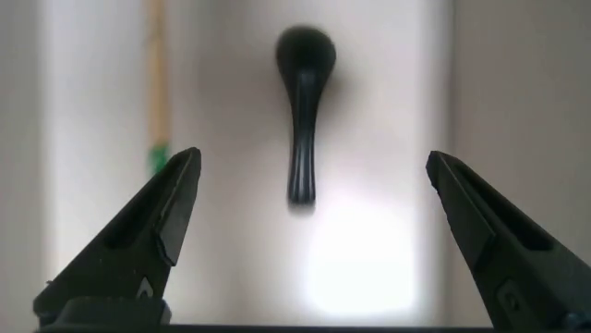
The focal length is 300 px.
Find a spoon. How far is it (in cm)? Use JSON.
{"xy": [303, 110], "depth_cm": 22.3}
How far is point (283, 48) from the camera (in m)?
0.23
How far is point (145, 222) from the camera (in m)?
0.09
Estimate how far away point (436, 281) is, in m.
0.26
